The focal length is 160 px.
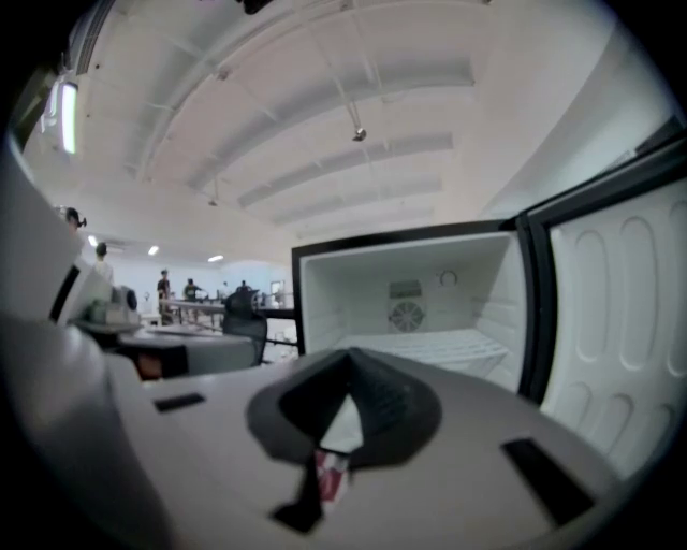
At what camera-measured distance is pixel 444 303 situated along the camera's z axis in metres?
0.384

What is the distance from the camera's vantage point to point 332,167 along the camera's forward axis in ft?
10.345

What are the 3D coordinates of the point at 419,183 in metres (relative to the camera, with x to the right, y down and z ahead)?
(1.861, -2.245, 3.613)

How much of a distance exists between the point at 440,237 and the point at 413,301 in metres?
0.235

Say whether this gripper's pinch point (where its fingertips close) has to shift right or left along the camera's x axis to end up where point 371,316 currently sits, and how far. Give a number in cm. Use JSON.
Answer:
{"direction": "right", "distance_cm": 8.0}

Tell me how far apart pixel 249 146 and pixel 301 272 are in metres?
3.167

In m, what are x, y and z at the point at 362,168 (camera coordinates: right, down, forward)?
(0.356, -2.250, 3.166)

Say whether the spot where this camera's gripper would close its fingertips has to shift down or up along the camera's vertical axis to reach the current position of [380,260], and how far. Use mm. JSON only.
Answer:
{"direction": "up", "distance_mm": 74}

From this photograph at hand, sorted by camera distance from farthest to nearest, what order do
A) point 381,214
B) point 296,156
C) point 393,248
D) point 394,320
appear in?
point 381,214 → point 296,156 → point 394,320 → point 393,248

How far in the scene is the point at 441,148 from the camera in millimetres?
2554

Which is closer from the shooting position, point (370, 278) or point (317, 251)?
point (317, 251)

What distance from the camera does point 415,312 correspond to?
404 mm

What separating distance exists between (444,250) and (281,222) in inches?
214.91

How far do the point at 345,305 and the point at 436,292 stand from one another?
249mm

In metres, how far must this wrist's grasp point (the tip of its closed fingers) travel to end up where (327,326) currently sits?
0.248

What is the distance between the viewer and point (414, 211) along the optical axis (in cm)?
473.7

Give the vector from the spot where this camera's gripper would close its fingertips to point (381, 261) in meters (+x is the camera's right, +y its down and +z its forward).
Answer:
(0.077, -0.073, 0.208)

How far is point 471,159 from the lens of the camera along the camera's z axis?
6.561ft

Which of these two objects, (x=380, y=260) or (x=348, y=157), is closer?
(x=380, y=260)

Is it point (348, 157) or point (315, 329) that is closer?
point (315, 329)

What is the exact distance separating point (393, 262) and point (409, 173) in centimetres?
401.3

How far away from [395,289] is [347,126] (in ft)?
10.117

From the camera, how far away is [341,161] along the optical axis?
3.027m

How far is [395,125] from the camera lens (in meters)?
2.161

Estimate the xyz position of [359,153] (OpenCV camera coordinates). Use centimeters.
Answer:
(26.4, -237.7, 282.1)

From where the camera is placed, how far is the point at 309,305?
0.939ft

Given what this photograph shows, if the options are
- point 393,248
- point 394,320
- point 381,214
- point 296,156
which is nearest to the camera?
point 393,248
